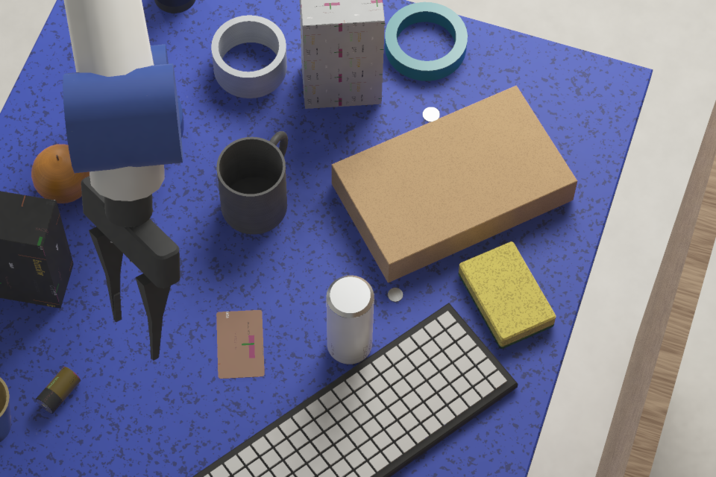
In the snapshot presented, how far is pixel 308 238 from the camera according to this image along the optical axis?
226.2 cm

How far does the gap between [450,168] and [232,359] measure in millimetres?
350

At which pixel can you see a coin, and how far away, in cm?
[430, 114], 234.4 cm

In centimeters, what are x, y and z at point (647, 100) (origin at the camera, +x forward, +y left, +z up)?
(325.6, -50.4, 24.0)

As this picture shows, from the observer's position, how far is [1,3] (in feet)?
10.954

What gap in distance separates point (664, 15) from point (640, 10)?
43 mm

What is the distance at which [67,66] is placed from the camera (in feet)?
7.789

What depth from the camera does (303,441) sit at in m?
2.121

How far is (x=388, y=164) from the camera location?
2255 millimetres

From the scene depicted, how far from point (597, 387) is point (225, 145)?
0.943m

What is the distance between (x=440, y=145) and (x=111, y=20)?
673 millimetres

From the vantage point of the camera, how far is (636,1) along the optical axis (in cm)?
335.4

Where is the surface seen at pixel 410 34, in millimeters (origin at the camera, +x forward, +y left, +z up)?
(2402, -68, 262)

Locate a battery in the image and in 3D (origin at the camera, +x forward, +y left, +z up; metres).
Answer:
[58, 390], at (2.139, 0.342, -0.174)

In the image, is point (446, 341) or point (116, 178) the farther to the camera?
point (446, 341)

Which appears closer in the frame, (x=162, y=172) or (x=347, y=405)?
(x=162, y=172)

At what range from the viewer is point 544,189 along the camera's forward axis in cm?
224.1

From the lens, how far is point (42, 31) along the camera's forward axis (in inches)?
94.43
